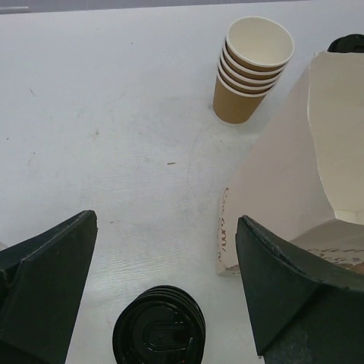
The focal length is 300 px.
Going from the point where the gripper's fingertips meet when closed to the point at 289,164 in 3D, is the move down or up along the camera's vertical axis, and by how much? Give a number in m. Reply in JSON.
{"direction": "up", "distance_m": 0.031}

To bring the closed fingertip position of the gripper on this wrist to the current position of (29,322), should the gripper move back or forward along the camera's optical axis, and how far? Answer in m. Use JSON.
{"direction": "back", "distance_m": 0.067}

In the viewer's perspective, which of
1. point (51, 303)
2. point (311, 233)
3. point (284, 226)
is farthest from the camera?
point (284, 226)

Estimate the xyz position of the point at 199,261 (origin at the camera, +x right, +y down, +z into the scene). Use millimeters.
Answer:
(23, 105, 392)

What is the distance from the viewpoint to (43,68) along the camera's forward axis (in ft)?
1.631

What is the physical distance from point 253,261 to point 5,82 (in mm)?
516

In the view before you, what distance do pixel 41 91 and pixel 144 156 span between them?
203mm

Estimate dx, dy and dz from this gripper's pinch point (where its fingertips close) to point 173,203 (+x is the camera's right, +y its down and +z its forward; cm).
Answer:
(-0.3, 1.2, 27.3)

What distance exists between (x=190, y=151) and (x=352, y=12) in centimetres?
51.3

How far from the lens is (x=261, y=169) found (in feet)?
0.840

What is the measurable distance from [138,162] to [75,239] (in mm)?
330

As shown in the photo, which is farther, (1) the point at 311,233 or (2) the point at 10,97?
(2) the point at 10,97

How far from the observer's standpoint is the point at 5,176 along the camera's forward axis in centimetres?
41.0

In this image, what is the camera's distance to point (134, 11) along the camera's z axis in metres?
0.576

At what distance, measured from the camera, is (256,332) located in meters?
0.109

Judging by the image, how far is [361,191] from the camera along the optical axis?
37.2cm

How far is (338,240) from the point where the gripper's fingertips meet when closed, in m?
0.113

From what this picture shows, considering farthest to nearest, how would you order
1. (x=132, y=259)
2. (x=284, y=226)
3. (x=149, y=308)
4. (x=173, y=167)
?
(x=173, y=167) > (x=132, y=259) > (x=149, y=308) > (x=284, y=226)

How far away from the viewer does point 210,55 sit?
54.9cm

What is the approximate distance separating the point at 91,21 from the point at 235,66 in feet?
1.109

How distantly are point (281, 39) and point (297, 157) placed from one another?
0.261 m

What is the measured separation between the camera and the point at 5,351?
7.3cm

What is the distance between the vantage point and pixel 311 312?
0.218 ft

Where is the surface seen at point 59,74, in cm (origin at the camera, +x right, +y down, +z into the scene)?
(-20.6, -18.2, 49.5)

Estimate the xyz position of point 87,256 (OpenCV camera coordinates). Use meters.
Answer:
(-0.043, 0.034, 0.135)

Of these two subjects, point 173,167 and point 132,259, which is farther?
point 173,167

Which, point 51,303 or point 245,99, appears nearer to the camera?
point 51,303
